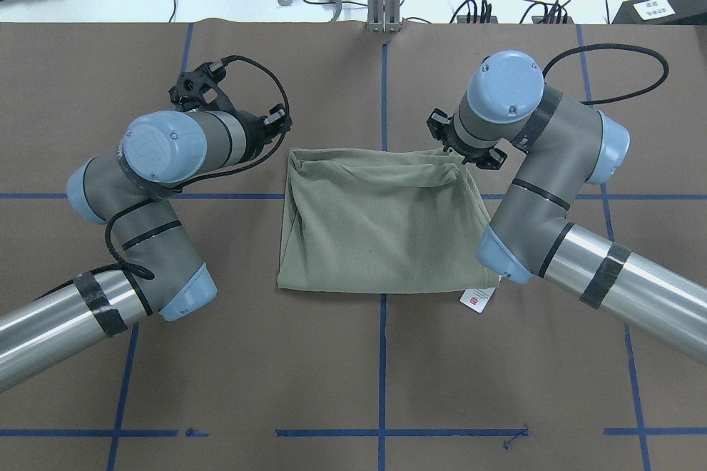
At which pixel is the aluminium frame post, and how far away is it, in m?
(383, 16), 0.991 m
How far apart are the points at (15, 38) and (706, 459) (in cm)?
148.1
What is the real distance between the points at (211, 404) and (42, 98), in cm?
70.2
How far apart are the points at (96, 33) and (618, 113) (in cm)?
106.6
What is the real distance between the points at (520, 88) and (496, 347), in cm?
42.4
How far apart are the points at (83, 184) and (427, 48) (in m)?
0.701
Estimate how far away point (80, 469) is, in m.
0.733
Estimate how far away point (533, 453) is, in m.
0.750
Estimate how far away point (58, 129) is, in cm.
94.0
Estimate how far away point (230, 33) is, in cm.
102.4
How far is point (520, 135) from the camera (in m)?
0.576
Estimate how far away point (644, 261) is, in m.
0.545
